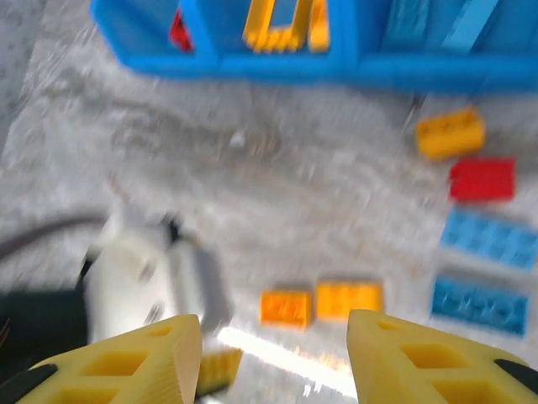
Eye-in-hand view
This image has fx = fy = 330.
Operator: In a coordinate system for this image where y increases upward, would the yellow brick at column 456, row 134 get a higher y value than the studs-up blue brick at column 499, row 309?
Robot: Yes.
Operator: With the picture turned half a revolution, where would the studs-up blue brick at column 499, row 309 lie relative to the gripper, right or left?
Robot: Left.
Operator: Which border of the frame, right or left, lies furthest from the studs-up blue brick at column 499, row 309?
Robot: Left.
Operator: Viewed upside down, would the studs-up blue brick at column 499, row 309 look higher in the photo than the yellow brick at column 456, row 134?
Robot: Yes.
